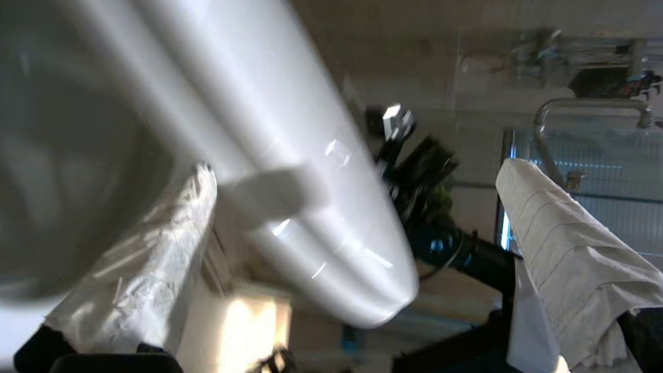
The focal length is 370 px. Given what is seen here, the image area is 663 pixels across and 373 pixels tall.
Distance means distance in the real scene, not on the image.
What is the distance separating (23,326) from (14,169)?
188 mm

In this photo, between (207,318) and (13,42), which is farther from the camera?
(207,318)

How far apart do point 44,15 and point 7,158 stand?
17.0 cm

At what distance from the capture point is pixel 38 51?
41.4cm

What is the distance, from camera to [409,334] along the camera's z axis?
114.8 centimetres

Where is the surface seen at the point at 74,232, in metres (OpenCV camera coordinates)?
(-0.271, 0.049, 0.380)

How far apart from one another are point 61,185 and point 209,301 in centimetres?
43.1

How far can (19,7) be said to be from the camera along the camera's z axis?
406 millimetres

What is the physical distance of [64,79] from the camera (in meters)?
0.424

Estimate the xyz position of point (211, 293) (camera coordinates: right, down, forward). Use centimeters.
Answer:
(-25.2, 22.4, 75.7)

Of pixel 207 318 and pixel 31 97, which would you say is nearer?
pixel 31 97

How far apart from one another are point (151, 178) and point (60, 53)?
0.177 metres

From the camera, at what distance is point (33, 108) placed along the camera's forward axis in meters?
0.406

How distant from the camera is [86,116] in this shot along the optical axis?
1.416 feet

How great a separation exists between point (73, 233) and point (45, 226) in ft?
0.091

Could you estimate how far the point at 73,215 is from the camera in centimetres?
39.3

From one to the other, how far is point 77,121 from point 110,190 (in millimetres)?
90

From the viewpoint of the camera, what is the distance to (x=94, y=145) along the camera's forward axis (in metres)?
0.431

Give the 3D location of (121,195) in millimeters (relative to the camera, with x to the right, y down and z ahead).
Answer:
(-246, 10, 424)

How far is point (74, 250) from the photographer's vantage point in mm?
364
